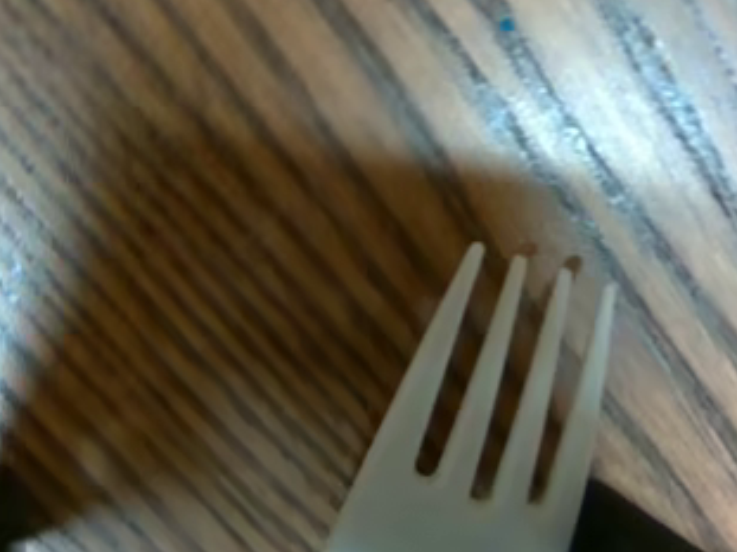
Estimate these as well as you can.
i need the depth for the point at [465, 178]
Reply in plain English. Seen from the camera, the point at [465, 178] lies at a depth of 0.082 metres.
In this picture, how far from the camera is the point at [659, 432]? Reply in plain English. The estimated depth of the point at [659, 432] from the camera is 0.096 metres.
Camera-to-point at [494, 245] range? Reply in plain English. In camera coordinates, the point at [494, 245] has a depth of 0.085 metres.
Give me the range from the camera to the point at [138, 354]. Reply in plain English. The point at [138, 354] is at a depth of 0.087 metres.
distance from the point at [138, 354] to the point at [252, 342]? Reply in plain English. Taking depth into account, the point at [138, 354] and the point at [252, 342] are 0.013 metres apart.
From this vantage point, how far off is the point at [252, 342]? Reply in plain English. From where the picture was taken, the point at [252, 342] is about 0.087 metres away.
